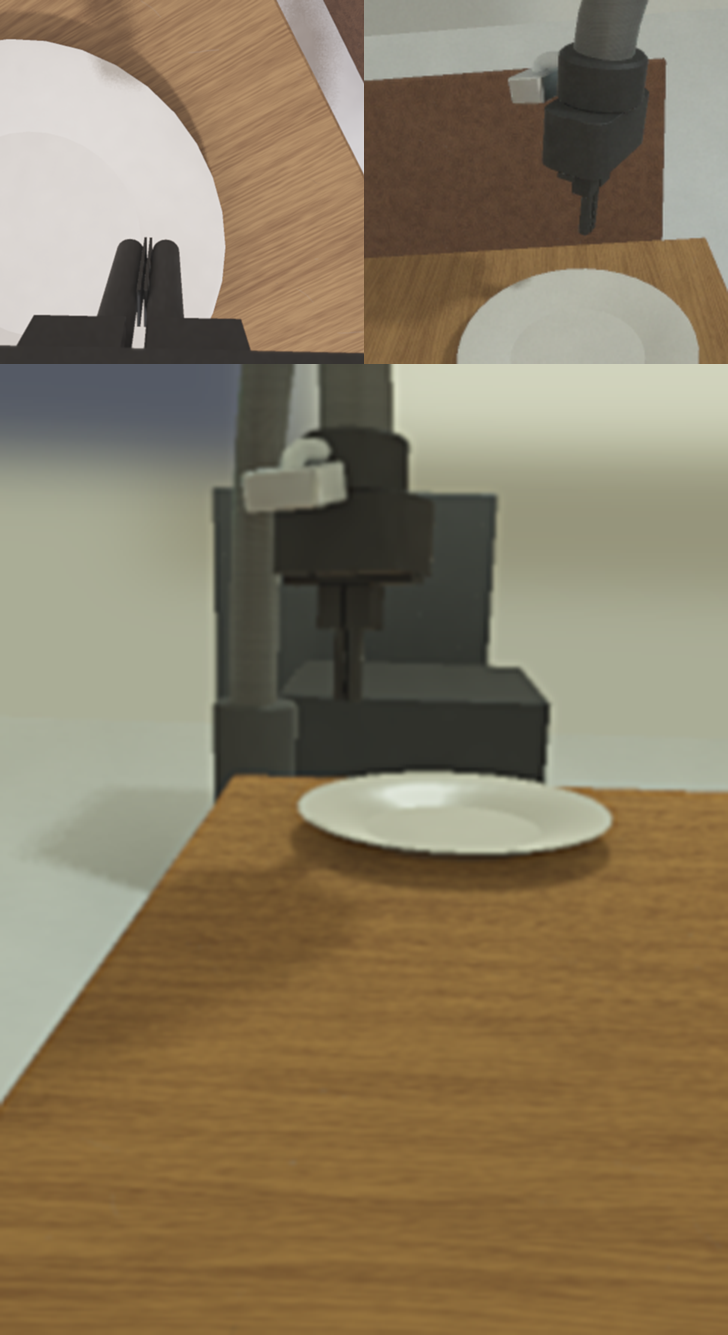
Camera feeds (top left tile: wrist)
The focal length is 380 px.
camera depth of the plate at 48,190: 8.3 inches
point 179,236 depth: 8.1 inches
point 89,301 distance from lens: 8.7 inches
